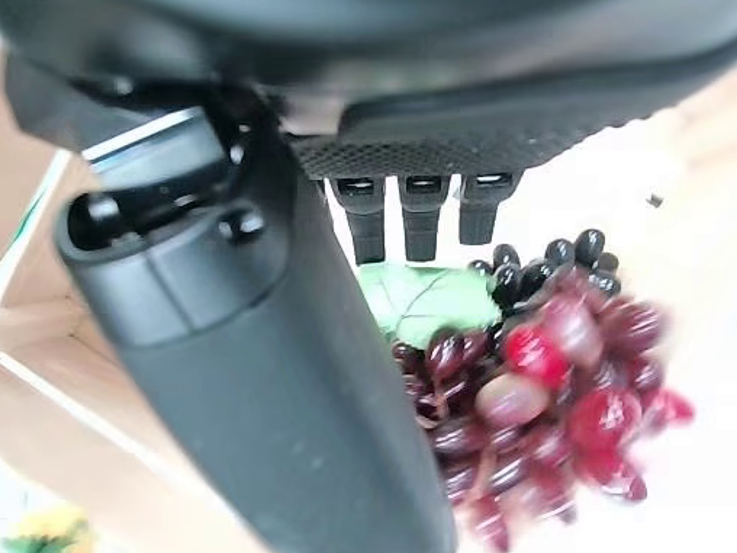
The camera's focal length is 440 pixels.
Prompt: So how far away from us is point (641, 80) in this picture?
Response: 5.2 centimetres

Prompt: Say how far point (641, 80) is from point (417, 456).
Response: 6.4 centimetres

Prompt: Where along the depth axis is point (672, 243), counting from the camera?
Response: 25.4 centimetres

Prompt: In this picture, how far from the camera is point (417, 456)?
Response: 7.7 centimetres

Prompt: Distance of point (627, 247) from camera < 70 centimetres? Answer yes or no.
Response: yes

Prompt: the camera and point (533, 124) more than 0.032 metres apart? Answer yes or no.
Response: yes

